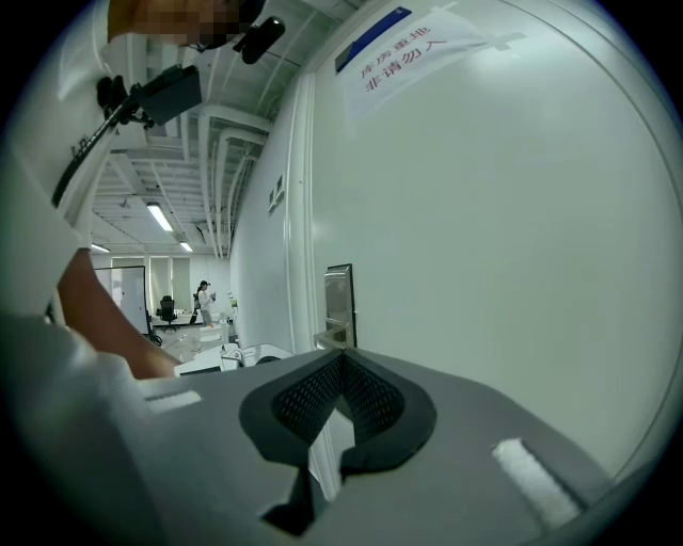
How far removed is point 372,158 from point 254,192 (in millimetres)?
1171

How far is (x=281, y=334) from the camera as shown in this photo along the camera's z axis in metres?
0.56

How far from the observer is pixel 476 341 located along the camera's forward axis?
12.7 cm

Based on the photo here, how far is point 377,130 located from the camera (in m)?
0.21

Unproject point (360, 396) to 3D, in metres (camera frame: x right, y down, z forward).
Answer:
(0.011, 0.075, 0.081)

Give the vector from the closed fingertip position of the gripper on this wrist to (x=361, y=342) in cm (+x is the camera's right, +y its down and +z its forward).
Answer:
(3.9, 6.8, 14.8)

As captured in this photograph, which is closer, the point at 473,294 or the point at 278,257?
the point at 473,294

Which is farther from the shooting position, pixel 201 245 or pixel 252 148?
pixel 201 245

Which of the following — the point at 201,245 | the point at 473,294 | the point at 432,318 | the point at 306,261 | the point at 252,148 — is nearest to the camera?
the point at 473,294

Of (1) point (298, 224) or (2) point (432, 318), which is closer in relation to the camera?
(2) point (432, 318)

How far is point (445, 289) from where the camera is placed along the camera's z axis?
0.16 metres

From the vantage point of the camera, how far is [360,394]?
8.1 centimetres

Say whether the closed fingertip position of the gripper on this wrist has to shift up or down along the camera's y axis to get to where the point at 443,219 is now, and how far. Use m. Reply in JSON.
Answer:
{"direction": "up", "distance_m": 0.109}

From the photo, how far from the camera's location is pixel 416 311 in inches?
7.20

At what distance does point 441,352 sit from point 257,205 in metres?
1.12

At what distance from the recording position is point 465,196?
133 millimetres

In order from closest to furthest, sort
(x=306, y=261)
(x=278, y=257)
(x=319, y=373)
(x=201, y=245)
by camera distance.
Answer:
(x=319, y=373) → (x=306, y=261) → (x=278, y=257) → (x=201, y=245)

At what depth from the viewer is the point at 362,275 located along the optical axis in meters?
0.25

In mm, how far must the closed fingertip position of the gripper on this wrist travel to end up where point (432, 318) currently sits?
126

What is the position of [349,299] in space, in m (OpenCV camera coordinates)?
(0.012, 0.048, 0.269)

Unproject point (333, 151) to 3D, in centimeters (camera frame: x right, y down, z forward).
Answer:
(-1.9, -25.9, 30.4)

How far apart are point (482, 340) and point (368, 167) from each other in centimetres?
27.8

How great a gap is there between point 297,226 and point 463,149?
1.212 feet

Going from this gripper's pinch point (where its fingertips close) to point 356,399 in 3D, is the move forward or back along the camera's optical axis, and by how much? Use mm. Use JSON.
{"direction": "back", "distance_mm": 23}

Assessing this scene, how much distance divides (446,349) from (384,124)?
1.083 ft

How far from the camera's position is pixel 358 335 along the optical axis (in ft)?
0.85

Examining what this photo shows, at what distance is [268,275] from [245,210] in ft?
3.61
